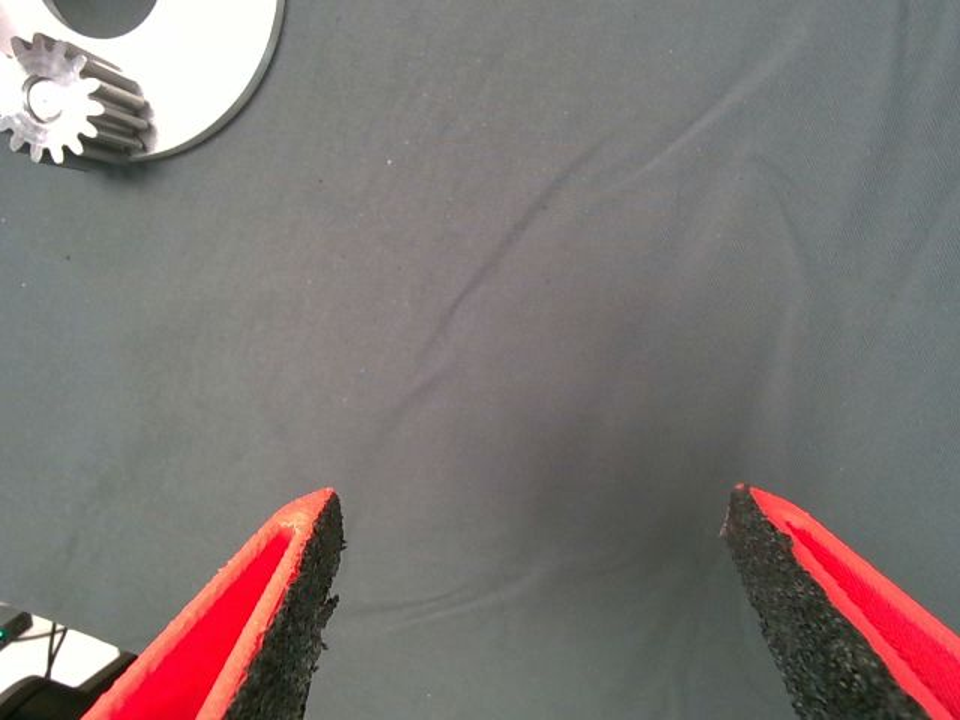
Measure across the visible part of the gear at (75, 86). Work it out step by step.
Real size: about 3.5 cm
Edges: (75, 48), (75, 155)
Apparent size = 155 - 48 = 107 px
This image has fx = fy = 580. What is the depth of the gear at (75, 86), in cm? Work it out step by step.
Distance = focal length * real size / apparent size = 580 * 3.5 / 107 = 19.0 cm
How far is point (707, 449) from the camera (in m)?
0.244
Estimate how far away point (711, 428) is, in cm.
24.2
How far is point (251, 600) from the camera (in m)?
0.074
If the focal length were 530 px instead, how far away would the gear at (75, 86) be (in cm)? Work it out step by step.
Distance = focal length * real size / apparent size = 530 * 3.5 / 107 = 17.3 cm
